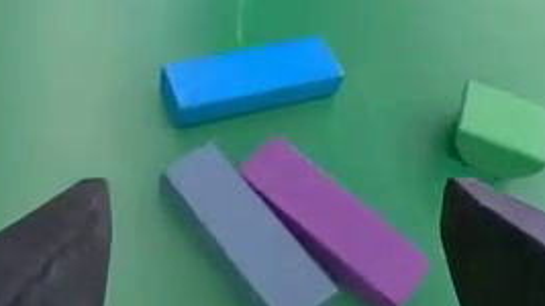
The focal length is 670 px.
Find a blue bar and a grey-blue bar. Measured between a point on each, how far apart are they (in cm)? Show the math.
Blue bar: pixel (252, 76), depth ≈ 28.0 cm
Grey-blue bar: pixel (248, 233), depth ≈ 23.5 cm
Difference in the image plane ≈ 5.7 cm
Depth difference = 28.0 − 23.5 = 4.5 cm
Straight-line distance = √(difference in the image plane² + depth difference²) = √(5.7² + 4.5²) = 7.3 cm
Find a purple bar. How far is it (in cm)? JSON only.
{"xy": [335, 223], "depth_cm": 24.1}
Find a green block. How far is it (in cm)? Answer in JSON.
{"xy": [503, 125], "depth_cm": 27.5}
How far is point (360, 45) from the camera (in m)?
0.323
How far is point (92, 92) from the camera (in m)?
0.282
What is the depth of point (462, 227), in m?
0.101
